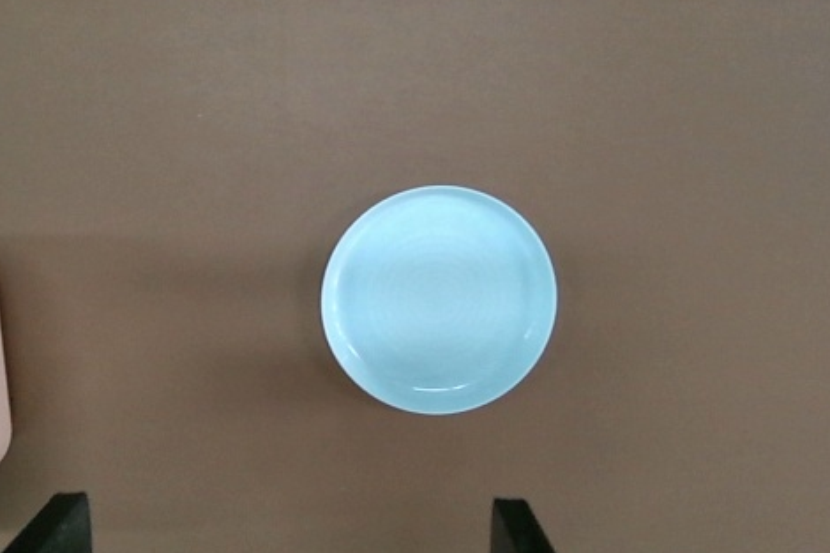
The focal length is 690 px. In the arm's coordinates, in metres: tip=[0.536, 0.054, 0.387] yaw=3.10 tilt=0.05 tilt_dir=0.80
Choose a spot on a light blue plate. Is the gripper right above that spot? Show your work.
Light blue plate: pixel (438, 297)
Where the gripper would land: (341, 268)
Error right in the picture ≈ 0.077 m
Error up in the picture ≈ -0.027 m
Picture right, in the arm's axes = (cos(yaw), sin(yaw)) = (cos(3.10), sin(3.10)) = (-0.999, 0.042)
Picture up, in the arm's axes = (-sin(yaw), cos(yaw)) = (-0.042, -0.999)
Move = error right × picture right + error up × picture up = 0.077 × (-0.999, 0.042) + (-0.027) × (-0.042, -0.999) = (-0.076, 0.030) m
New position = tip + move = (0.536, 0.054) + (-0.076, 0.030) = (0.460, 0.084) m
Length of the move = √((-0.076)² + 0.030²) = 0.082 m
Lined up (within 0.02 m)? 0.082 ≥ 0.02, so no
